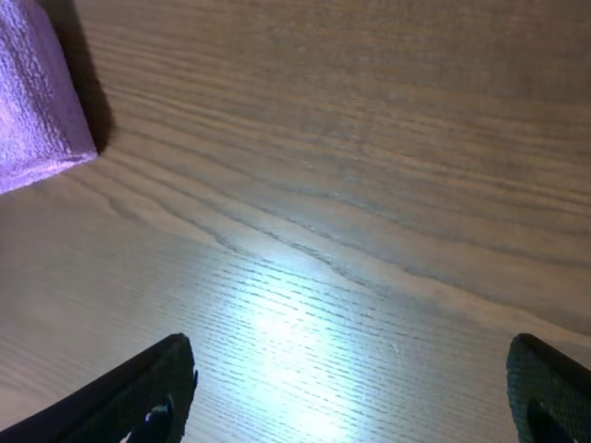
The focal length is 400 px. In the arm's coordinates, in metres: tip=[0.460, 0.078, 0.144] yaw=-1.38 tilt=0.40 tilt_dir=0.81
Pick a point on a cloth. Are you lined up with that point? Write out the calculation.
Cloth: at (16, 105)
Spot straight below the gripper: (405, 253)
Gap right in the image ~ -0.243 m
Gap up in the image ~ 0.089 m
Image right, in the arm's axes = (cos(yaw), sin(yaw)) = (cos(-1.38), sin(-1.38)) = (0.190, -0.982)
Image up, in the arm's axes = (-sin(yaw), cos(yaw)) = (0.982, 0.190)
Move = gap right * image right + gap up * image up = -0.243 * (0.190, -0.982) + 0.089 * (0.982, 0.190) = (0.041, 0.256) m
Target = tip + move = (0.460, 0.078) + (0.041, 0.256) = (0.501, 0.334) m
Length of the move = sqrt(0.041**2 + 0.256**2) = 0.259 m
Lined up (within 0.02 m)? 0.259 >= 0.02, so no
